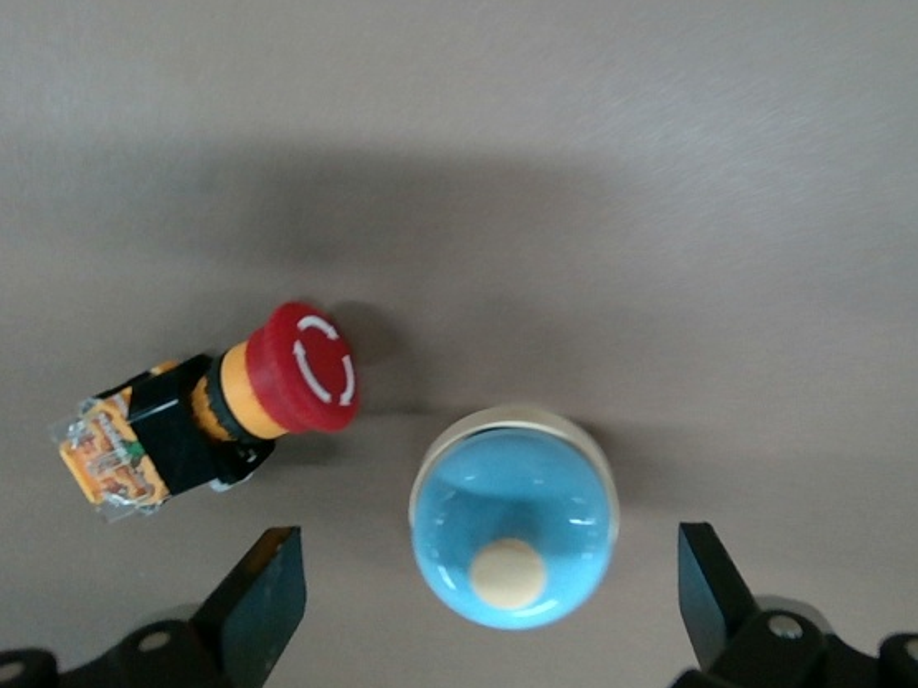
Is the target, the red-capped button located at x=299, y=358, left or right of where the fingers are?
left
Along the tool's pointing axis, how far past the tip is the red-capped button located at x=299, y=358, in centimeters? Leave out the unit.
1.3
